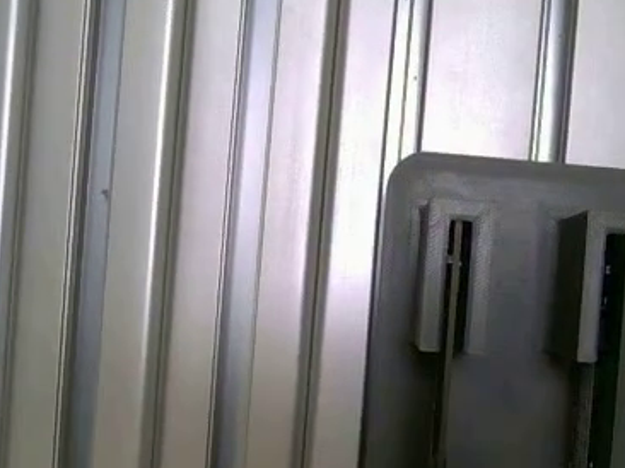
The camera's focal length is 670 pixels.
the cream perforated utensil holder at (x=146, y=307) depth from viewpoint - can't see any cream perforated utensil holder
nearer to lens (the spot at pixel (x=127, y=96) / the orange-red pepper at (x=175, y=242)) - not in view
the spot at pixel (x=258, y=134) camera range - 0.190 m
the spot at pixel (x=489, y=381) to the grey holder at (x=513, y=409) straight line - 0.010 m
